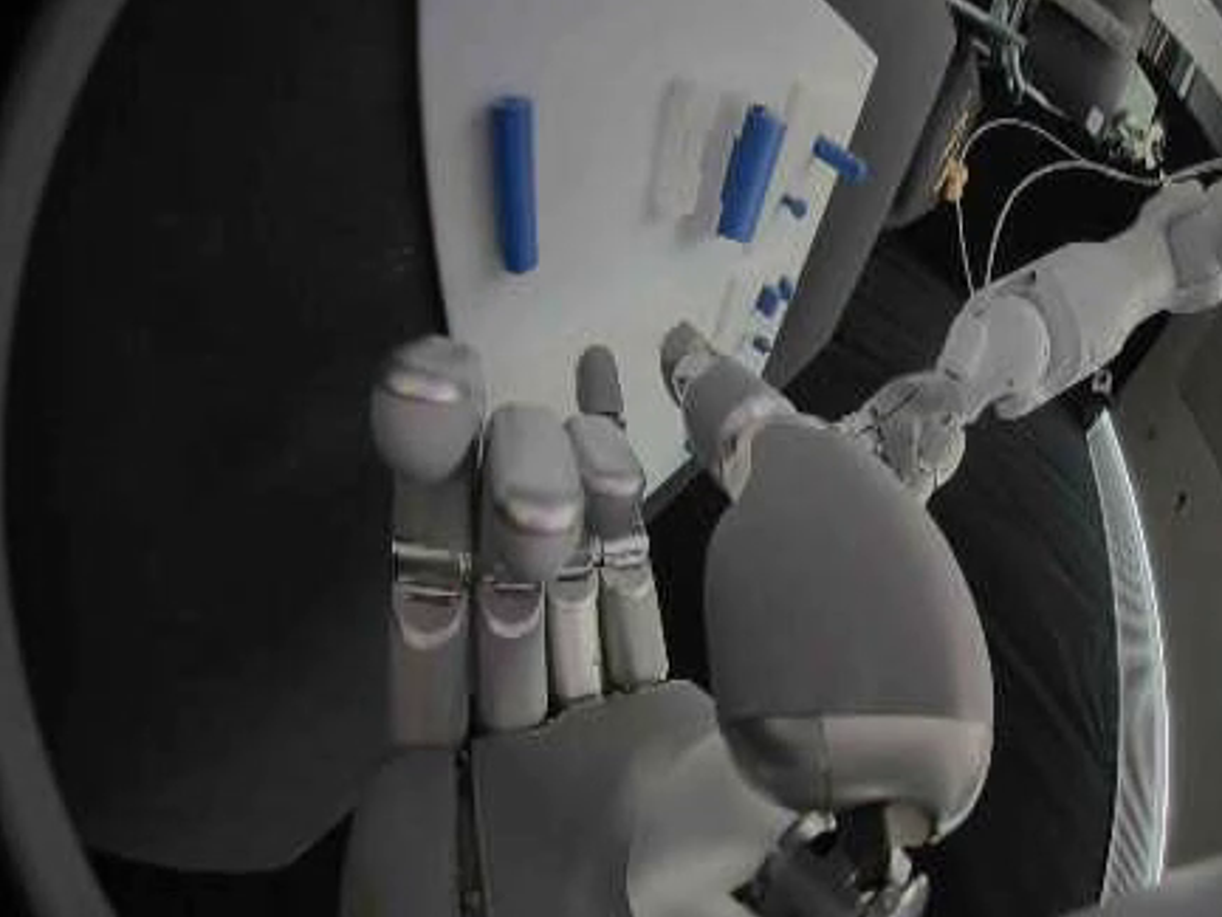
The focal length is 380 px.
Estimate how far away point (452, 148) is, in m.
0.095
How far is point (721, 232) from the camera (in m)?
0.202
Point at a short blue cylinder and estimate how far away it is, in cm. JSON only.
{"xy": [512, 117], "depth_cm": 8.9}
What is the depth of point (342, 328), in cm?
10.2
